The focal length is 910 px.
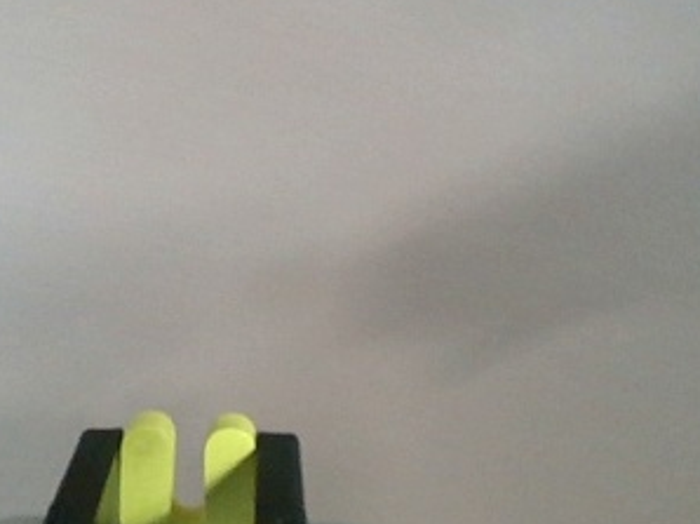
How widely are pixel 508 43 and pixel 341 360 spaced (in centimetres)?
8.8

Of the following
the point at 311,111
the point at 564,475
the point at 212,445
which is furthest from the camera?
the point at 564,475

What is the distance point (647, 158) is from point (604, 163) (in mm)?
10

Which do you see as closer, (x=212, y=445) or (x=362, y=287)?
(x=212, y=445)

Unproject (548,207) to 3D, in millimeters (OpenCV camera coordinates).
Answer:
(48, -14, 228)

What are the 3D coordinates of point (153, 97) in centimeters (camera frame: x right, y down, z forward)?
(-4.8, -4.0, 21.7)

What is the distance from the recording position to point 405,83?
0.720ft

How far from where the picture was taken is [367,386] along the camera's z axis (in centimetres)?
23.7

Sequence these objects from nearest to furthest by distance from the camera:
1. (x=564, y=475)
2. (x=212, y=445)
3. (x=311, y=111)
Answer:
1. (x=212, y=445)
2. (x=311, y=111)
3. (x=564, y=475)

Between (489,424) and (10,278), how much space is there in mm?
127

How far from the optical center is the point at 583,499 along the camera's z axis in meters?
0.247

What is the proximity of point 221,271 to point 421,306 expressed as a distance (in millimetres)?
51

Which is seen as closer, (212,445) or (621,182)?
(212,445)

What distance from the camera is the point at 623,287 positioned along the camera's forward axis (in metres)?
0.234

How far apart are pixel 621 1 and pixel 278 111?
85mm

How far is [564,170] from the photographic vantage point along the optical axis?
226 mm

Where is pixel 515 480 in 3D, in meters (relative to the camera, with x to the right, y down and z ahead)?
(0.041, 0.055, 0.245)

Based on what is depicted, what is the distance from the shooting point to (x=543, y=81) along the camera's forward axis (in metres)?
0.221

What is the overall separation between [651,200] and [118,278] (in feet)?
0.435

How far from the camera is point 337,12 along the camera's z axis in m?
0.215

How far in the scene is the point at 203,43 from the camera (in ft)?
0.705

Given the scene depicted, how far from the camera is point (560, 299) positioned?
234 mm

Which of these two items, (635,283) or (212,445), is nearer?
(212,445)
